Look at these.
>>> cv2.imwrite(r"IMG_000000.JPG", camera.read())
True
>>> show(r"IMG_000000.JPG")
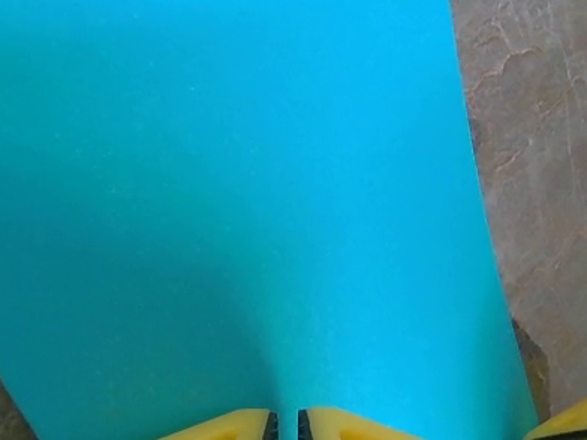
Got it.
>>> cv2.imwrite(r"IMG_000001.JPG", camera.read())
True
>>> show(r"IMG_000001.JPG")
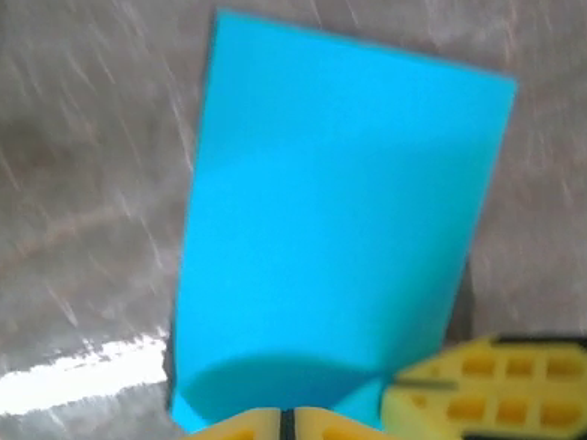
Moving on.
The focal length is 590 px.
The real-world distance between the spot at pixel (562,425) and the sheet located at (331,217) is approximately 8 centimeters.
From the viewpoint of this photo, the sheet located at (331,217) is 16 centimeters away.
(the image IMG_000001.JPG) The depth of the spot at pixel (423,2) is 16 centimeters.
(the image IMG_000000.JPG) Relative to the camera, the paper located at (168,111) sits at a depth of 8 centimeters.
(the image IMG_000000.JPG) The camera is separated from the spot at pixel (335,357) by 10 centimeters.
